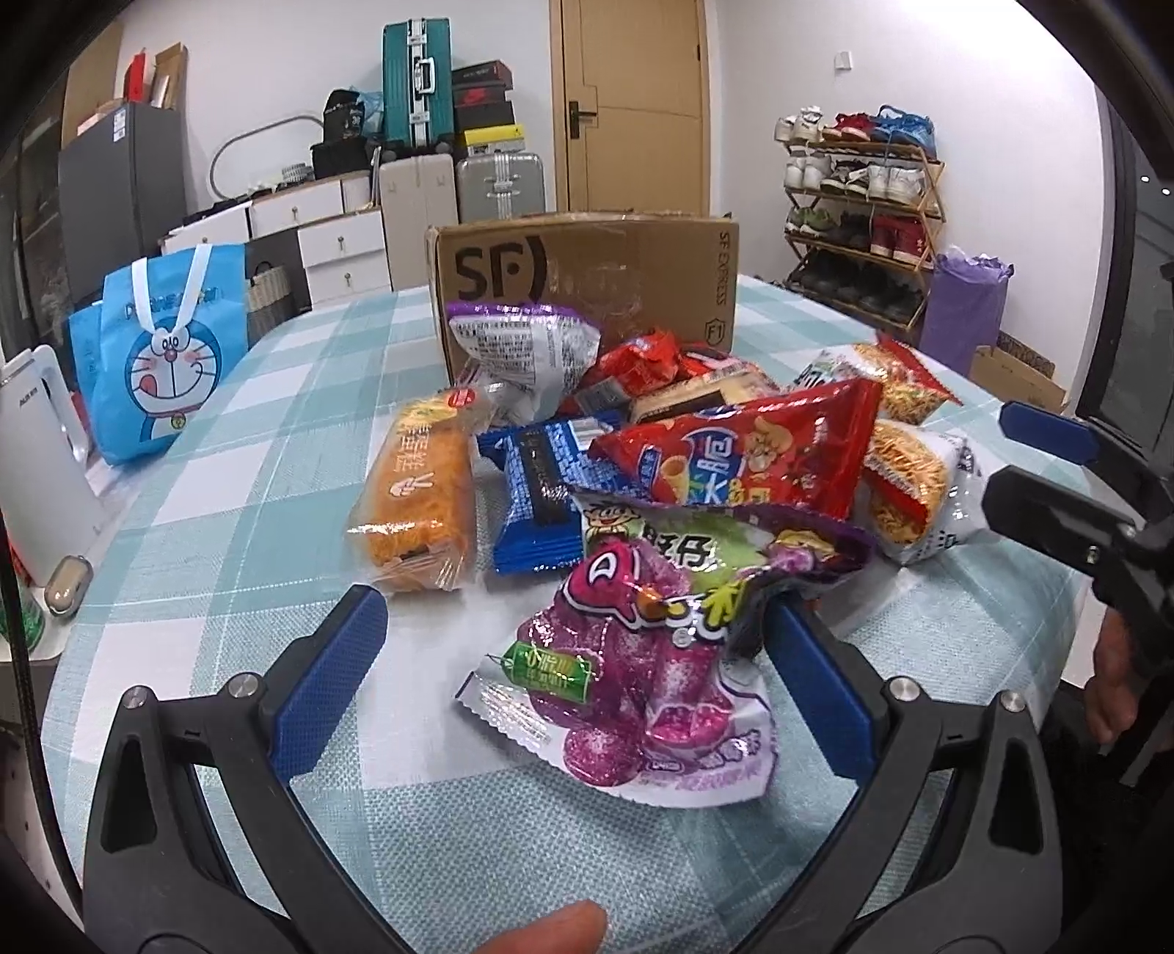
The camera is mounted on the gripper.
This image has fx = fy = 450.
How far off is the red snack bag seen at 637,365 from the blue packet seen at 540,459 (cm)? 9.5cm
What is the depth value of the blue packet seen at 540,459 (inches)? 8.6in
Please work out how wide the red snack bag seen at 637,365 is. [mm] 34mm
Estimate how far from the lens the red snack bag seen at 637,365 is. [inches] 10.7in
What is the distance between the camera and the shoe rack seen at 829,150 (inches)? 61.5in
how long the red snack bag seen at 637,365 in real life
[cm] 7.3cm
